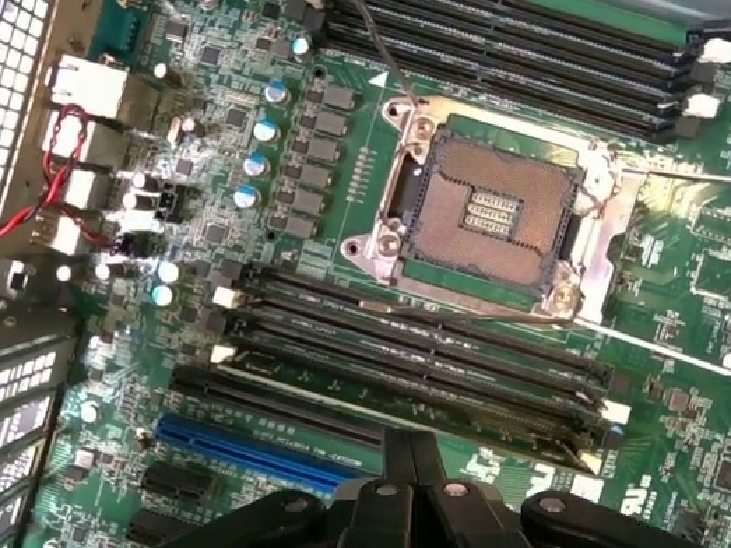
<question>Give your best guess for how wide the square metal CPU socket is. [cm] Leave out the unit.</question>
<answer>5.9</answer>
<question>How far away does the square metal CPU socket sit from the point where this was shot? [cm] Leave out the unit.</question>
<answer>21.4</answer>
